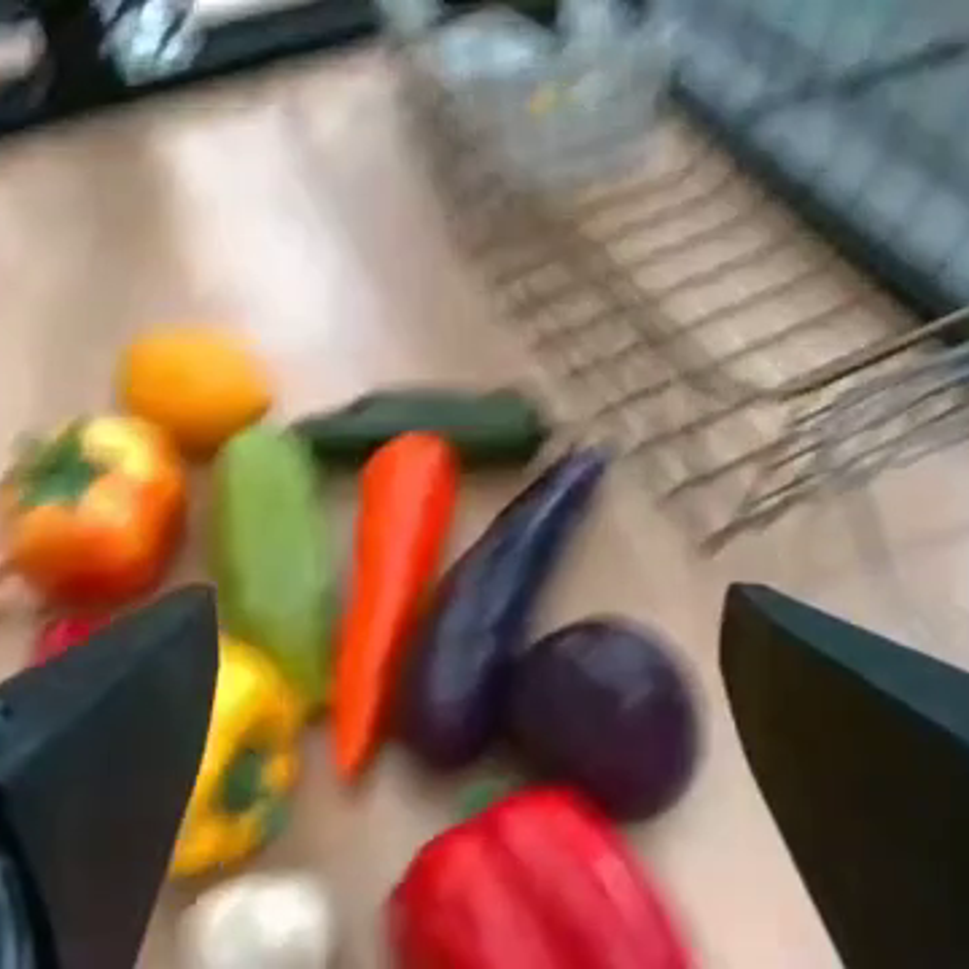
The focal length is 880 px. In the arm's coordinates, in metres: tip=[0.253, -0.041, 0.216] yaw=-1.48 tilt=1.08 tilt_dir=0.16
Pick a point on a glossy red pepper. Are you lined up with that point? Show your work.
Glossy red pepper: pixel (526, 892)
Spot straight below the gripper: (513, 949)
Gap right in the image ~ 0.005 m
Gap up in the image ~ 0.015 m
Image right, in the arm's axes = (cos(yaw), sin(yaw)) = (cos(-1.48), sin(-1.48)) = (0.091, -0.996)
Image up, in the arm's axes = (-sin(yaw), cos(yaw)) = (0.996, 0.091)
Move = gap right * image right + gap up * image up = 0.005 * (0.091, -0.996) + 0.015 * (0.996, 0.091) = (0.015, -0.004) m
Target = tip + move = (0.253, -0.041) + (0.015, -0.004) = (0.268, -0.045) m
Length of the move = sqrt(0.015**2 + (-0.004)**2) = 0.016 m
Lined up (within 0.02 m)? 0.016 < 0.02, so yes
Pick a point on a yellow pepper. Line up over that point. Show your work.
Yellow pepper: pixel (238, 806)
Spot straight below the gripper: (513, 949)
Gap right in the image ~ -0.088 m
Gap up in the image ~ 0.052 m
Image right, in the arm's axes = (cos(yaw), sin(yaw)) = (cos(-1.48), sin(-1.48)) = (0.091, -0.996)
Image up, in the arm's axes = (-sin(yaw), cos(yaw)) = (0.996, 0.091)
Move = gap right * image right + gap up * image up = -0.088 * (0.091, -0.996) + 0.052 * (0.996, 0.091) = (0.044, 0.092) m
Target = tip + move = (0.253, -0.041) + (0.044, 0.092) = (0.297, 0.051) m
Length of the move = sqrt(0.044**2 + 0.092**2) = 0.102 m
Already lined up (within 0.02 m)? 0.102 >= 0.02, so no
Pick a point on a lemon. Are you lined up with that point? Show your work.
Lemon: pixel (189, 375)
Spot straight below the gripper: (513, 949)
Gap right in the image ~ -0.136 m
Gap up in the image ~ 0.263 m
Image right, in the arm's axes = (cos(yaw), sin(yaw)) = (cos(-1.48), sin(-1.48)) = (0.091, -0.996)
Image up, in the arm's axes = (-sin(yaw), cos(yaw)) = (0.996, 0.091)
Move = gap right * image right + gap up * image up = -0.136 * (0.091, -0.996) + 0.263 * (0.996, 0.091) = (0.250, 0.159) m
Target = tip + move = (0.253, -0.041) + (0.250, 0.159) = (0.503, 0.118) m
Length of the move = sqrt(0.250**2 + 0.159**2) = 0.296 m
Lined up (within 0.02 m)? 0.296 >= 0.02, so no
